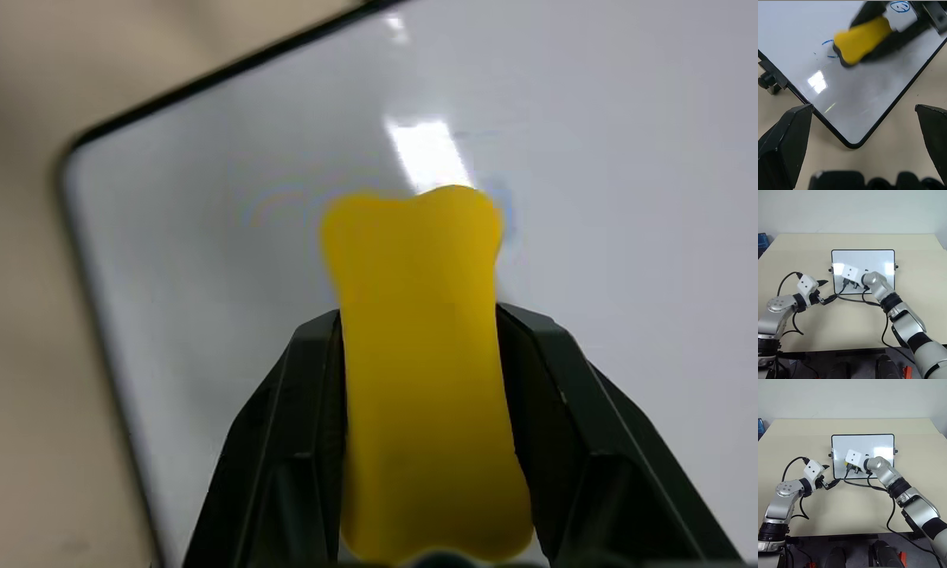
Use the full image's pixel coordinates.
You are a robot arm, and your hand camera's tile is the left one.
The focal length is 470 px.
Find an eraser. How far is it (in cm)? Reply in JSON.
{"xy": [428, 379], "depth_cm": 7.8}
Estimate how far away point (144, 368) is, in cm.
11.1
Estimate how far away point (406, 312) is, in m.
0.079
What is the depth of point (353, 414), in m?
0.076
